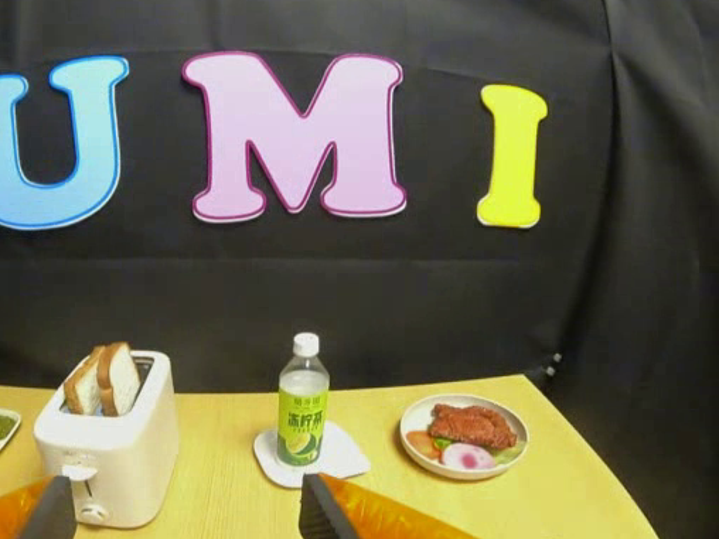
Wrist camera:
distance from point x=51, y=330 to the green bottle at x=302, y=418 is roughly 510 mm
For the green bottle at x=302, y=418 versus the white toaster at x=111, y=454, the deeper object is the green bottle.
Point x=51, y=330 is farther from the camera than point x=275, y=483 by 148 mm.
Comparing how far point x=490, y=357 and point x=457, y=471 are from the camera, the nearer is point x=457, y=471.
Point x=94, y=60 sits 585 mm from the camera.
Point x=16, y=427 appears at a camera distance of 547 mm.
